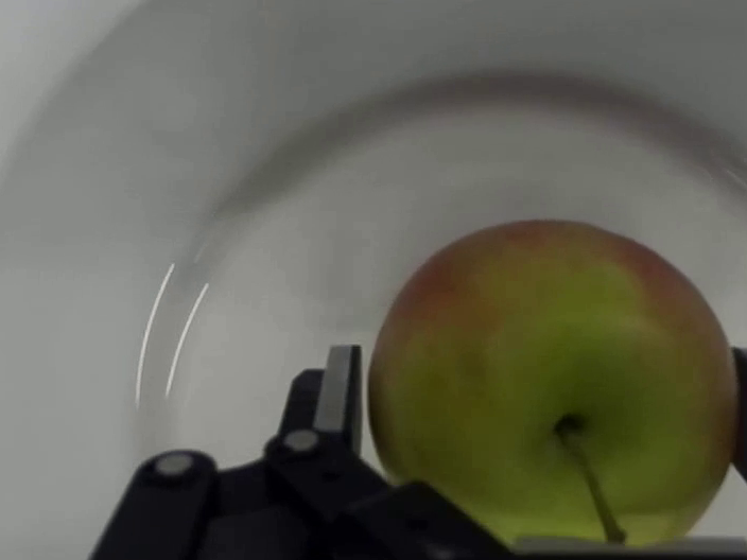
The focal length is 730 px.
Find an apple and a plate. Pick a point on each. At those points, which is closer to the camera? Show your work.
Apple: pixel (548, 365), depth ≈ 12.5 cm
Plate: pixel (45, 332), depth ≈ 16.6 cm
Compare the depths: 12.5 < 16.6
Answer: apple
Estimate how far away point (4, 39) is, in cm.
17.3
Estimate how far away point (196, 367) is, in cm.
17.7
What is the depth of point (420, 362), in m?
0.132
